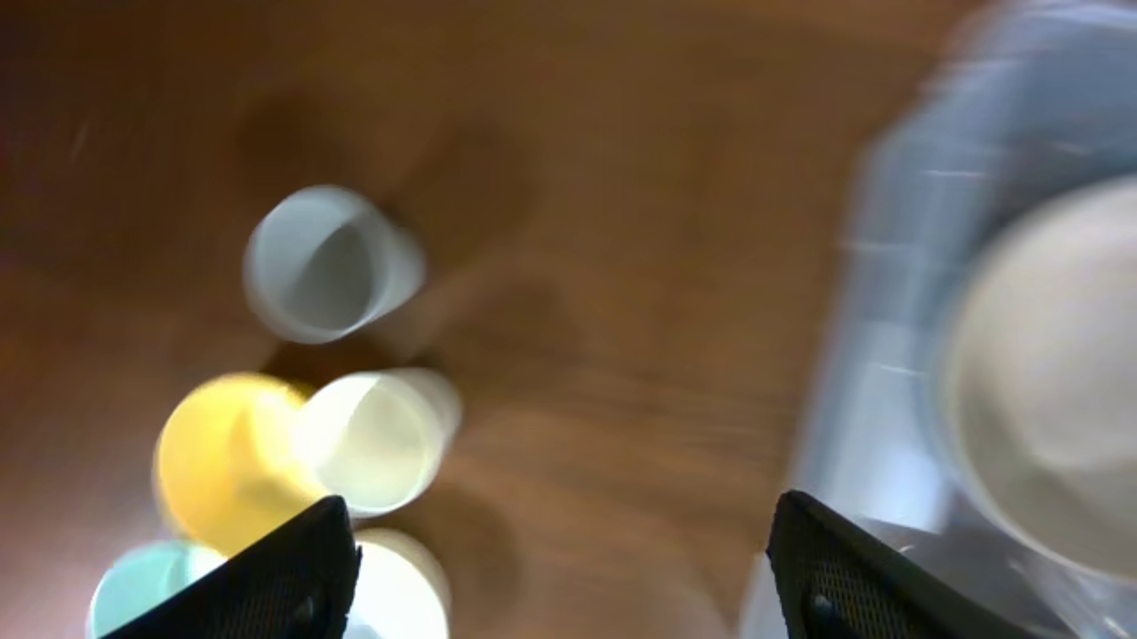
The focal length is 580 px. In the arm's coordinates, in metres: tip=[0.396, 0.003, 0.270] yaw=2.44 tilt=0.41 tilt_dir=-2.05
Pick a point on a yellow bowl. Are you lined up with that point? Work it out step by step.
Yellow bowl: pixel (235, 487)
Where the gripper would land: (609, 349)
Error right in the image ≈ -0.259 m
Error up in the image ≈ -0.101 m
Image right, in the arm's axes = (cos(yaw), sin(yaw)) = (cos(2.44), sin(2.44)) = (-0.764, 0.645)
Image up, in the arm's axes = (-sin(yaw), cos(yaw)) = (-0.645, -0.764)
Move = error right × image right + error up × image up = -0.259 × (-0.764, 0.645) + (-0.101) × (-0.645, -0.764) = (0.263, -0.090) m
Target = tip + move = (0.396, 0.003) + (0.263, -0.090) = (0.659, -0.087) m
Length of the move = √(0.263² + (-0.090)²) = 0.278 m
Lined up (within 0.02 m)? 0.278 ≥ 0.02, so no
